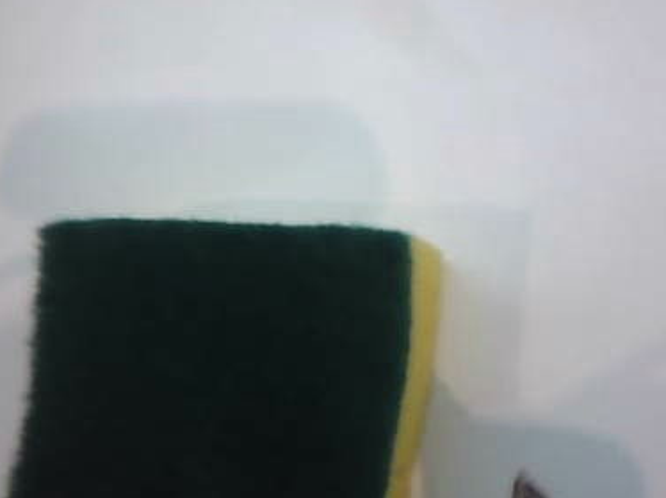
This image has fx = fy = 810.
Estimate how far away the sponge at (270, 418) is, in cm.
14.4
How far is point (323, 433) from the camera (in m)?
0.127
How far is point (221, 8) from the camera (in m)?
0.189
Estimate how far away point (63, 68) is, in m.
0.199
